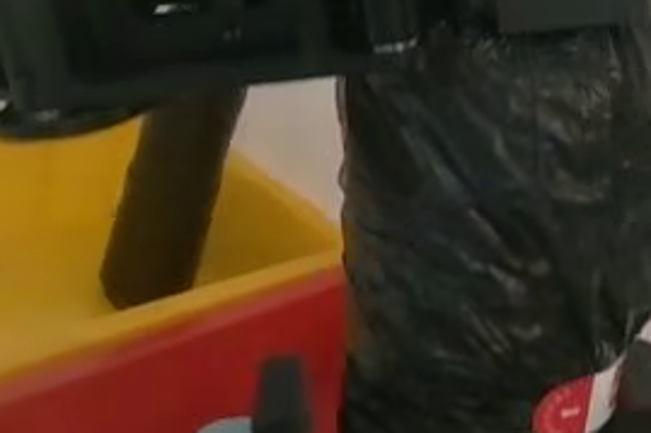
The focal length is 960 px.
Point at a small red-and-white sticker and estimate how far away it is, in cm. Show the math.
Position in the image: (577, 407)
Edges: (533, 426), (616, 395)
Apparent size = √((616 − 533)² + (426 − 395)²) = 89 px
True size ≈ 1.3 cm
Distance from the camera = focal length × true size / apparent size = 960 × 1.3 / 89 = 14.0 cm
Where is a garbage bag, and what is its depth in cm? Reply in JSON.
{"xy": [516, 168], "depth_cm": 12.1}
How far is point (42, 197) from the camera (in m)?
0.52
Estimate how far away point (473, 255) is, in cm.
12.7
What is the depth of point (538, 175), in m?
0.12
